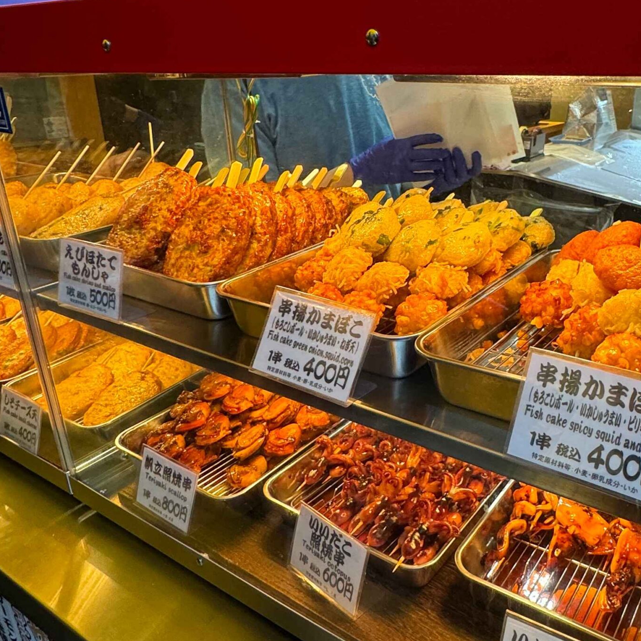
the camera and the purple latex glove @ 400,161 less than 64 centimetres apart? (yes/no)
No.
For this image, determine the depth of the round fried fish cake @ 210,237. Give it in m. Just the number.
0.760
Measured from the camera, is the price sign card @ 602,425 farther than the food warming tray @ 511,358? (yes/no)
No.
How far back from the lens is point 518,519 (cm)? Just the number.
74.7
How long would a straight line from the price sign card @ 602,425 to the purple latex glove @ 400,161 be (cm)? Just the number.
59.2
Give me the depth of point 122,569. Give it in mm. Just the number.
805
